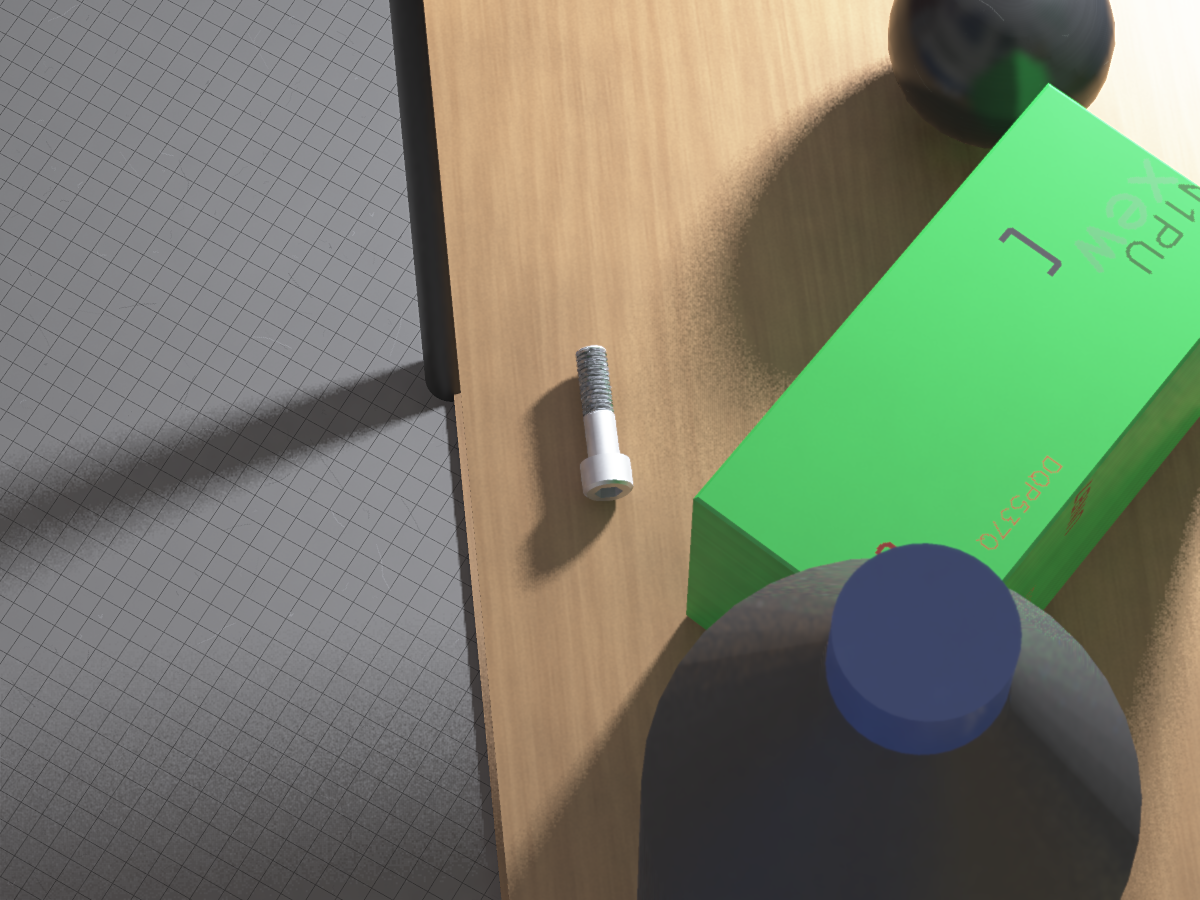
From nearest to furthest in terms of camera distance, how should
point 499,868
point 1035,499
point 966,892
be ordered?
point 966,892
point 1035,499
point 499,868

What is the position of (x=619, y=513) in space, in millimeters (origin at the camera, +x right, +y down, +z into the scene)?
(5, 16, 958)

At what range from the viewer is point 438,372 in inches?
50.74

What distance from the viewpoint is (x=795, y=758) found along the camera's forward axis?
64.3 centimetres

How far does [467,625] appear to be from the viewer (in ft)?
4.19

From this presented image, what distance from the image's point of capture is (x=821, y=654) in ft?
2.10

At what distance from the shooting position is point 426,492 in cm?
129.6

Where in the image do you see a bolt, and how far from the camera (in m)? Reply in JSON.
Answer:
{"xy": [600, 430], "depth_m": 0.956}

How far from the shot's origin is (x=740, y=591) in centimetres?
90.7

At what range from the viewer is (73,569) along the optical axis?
128.5 cm

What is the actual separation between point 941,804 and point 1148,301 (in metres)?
0.29

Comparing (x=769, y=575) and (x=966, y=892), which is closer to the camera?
(x=966, y=892)

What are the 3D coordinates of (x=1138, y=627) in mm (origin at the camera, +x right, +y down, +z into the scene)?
(131, 43, 947)

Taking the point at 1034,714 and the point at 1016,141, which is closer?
the point at 1034,714

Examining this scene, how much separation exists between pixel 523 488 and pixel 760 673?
0.31 metres

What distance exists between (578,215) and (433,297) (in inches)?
9.84

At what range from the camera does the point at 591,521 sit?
958mm

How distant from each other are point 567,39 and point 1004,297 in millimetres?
167
